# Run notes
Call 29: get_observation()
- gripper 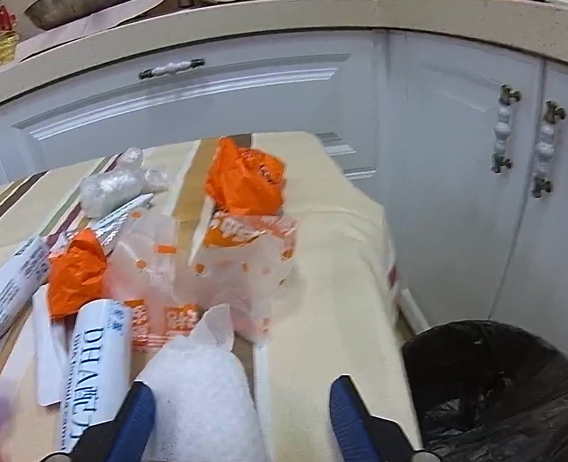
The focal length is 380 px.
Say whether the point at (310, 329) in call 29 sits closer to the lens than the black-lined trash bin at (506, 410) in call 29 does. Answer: Yes.
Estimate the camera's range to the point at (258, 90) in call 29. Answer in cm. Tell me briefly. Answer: Somewhere near 69.2 cm.
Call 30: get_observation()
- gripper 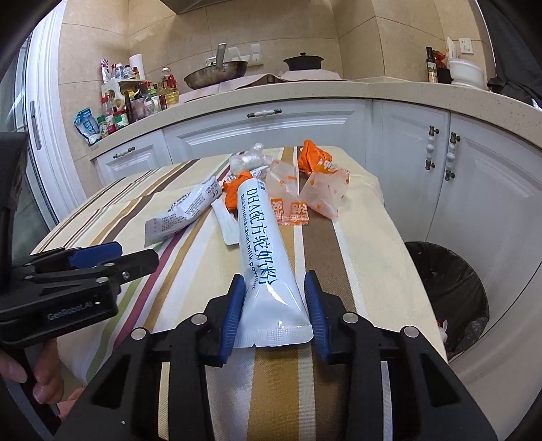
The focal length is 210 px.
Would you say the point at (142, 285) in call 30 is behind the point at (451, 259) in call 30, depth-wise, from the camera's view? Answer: No.
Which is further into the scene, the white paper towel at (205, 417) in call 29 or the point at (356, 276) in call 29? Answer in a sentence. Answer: That would be the point at (356, 276) in call 29.
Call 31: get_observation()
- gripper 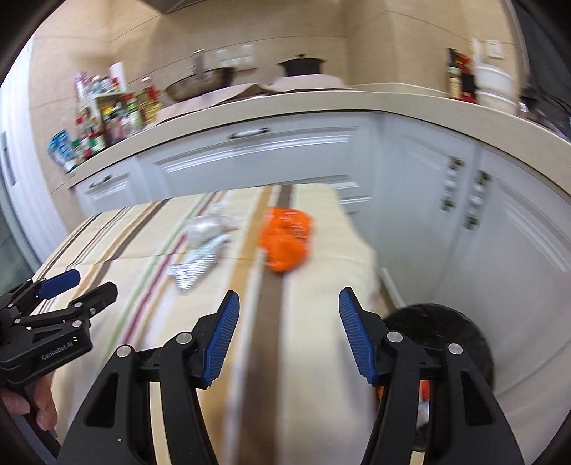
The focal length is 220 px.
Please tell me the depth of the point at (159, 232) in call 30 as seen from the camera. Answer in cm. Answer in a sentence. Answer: The point at (159, 232) in call 30 sits about 19.1 cm away.
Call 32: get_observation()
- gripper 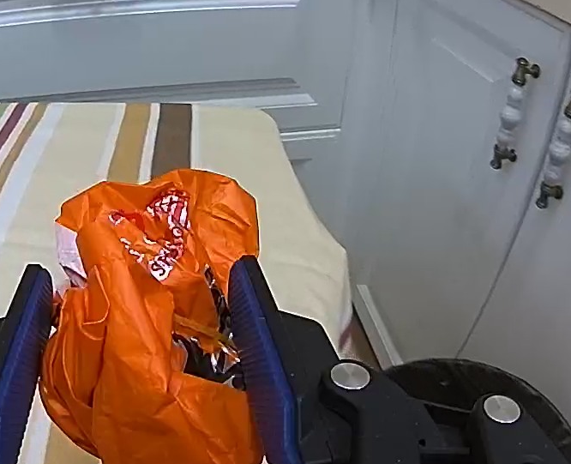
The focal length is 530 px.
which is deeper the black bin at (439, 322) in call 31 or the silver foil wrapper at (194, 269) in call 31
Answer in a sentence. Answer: I'd go with the black bin.
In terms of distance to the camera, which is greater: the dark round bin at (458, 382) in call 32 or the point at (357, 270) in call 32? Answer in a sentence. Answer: I think the point at (357, 270) in call 32.
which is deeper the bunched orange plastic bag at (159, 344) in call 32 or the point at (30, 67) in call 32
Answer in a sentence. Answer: The farther one is the point at (30, 67) in call 32.
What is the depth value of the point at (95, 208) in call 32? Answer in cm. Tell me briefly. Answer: Close to 11.3 cm.
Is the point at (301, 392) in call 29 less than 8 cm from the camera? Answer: No.
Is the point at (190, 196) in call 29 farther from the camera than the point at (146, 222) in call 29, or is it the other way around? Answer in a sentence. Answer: The point at (190, 196) in call 29 is further.
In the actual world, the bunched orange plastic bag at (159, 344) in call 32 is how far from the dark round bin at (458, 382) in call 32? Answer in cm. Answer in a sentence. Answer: The distance is about 46.2 cm.
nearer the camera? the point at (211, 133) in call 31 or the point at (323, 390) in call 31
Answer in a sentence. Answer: I'd say the point at (323, 390) in call 31.
